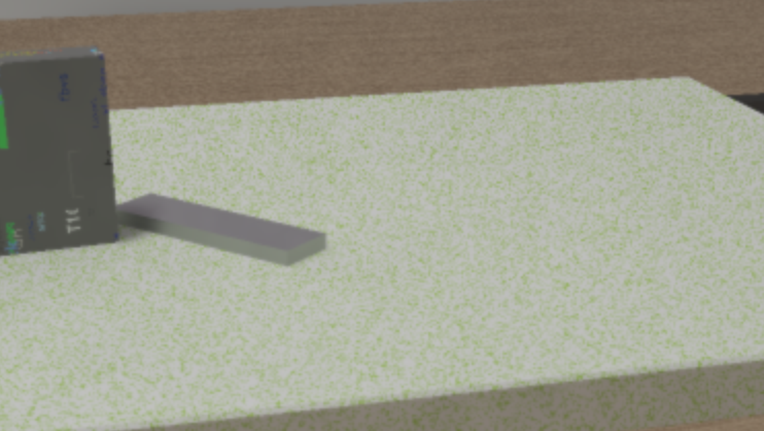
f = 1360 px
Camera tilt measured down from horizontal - 18°
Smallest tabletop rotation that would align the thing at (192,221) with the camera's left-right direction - 35°
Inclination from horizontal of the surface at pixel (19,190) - 90°
